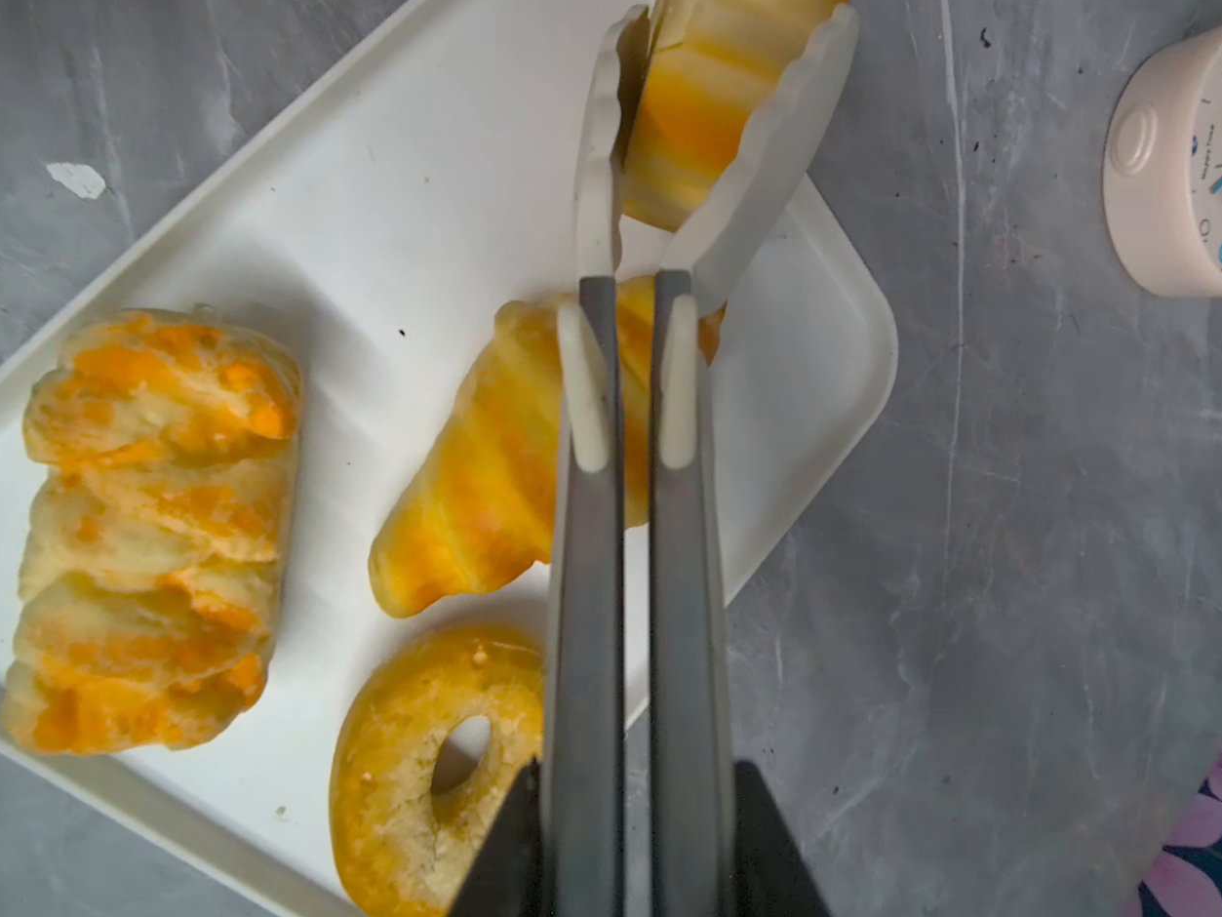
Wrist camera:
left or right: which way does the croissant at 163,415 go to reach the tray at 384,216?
Right
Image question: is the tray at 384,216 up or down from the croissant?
Up
